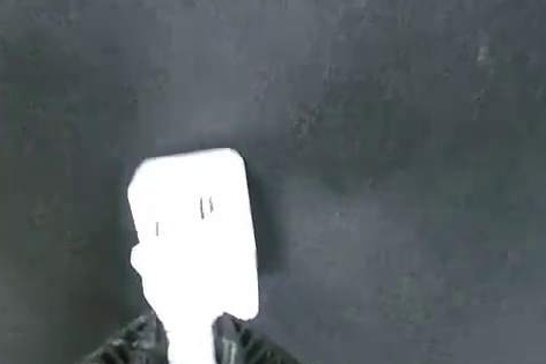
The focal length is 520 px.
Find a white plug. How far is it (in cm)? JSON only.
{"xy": [190, 203], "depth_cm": 13.3}
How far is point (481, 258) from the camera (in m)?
0.165
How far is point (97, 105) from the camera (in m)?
0.141
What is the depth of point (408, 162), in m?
0.148
